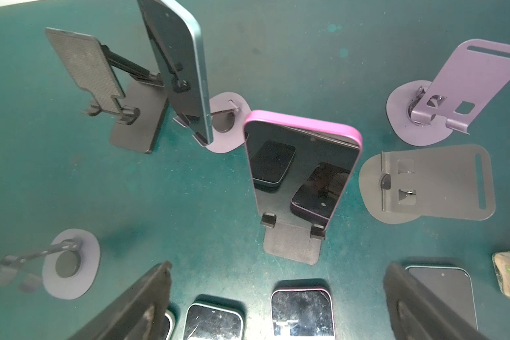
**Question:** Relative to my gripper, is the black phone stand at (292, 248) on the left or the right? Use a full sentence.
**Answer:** Relative to the gripper, the black phone stand at (292, 248) is on the right.

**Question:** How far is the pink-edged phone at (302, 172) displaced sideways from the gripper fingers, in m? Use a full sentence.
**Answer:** With respect to the gripper tips, the lateral displacement of the pink-edged phone at (302, 172) is 0.019 m right.

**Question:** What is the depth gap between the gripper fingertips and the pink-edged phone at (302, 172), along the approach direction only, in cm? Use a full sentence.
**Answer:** Along the tool axis, the pink-edged phone at (302, 172) sits beyond the tool tip by 6.7 cm.

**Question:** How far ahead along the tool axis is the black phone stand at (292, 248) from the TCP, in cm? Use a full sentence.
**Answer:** Projected onto the approach axis, the distance from the fingertips to the black phone stand at (292, 248) comes to 12.7 cm.

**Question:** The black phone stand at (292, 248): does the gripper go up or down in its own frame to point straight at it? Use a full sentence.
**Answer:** In the gripper frame, the vertical direction toward the black phone stand at (292, 248) is down.

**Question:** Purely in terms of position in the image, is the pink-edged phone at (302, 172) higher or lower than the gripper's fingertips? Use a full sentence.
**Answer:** The pink-edged phone at (302, 172) is higher in the image.

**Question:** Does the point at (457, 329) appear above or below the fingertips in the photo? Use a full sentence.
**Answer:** The point at (457, 329) appears below the fingertips in the photo.

